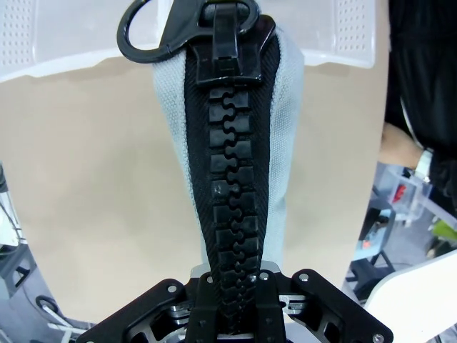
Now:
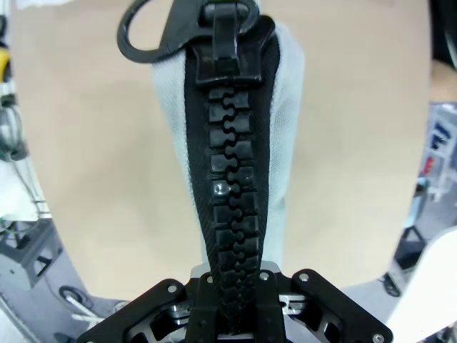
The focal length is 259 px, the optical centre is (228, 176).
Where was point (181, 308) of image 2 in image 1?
on the gripper
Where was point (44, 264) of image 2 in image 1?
[22, 275]
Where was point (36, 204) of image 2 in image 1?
[17, 231]
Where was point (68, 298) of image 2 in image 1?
[44, 307]
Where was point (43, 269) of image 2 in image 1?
[21, 279]
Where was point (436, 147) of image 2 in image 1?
[408, 175]
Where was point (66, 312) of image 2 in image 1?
[43, 321]
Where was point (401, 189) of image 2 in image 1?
[343, 243]
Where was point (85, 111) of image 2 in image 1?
[56, 171]
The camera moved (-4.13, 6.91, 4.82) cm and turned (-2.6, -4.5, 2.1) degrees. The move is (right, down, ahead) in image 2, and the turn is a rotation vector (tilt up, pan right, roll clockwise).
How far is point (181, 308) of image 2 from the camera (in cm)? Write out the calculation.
In image 1: it moves with the camera, so can't triangulate
Depth ≈ 9.6 cm
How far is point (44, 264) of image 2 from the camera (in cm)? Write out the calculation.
In image 1: (22, 275)
Lens distortion: too large to triangulate
Depth ≈ 137.2 cm
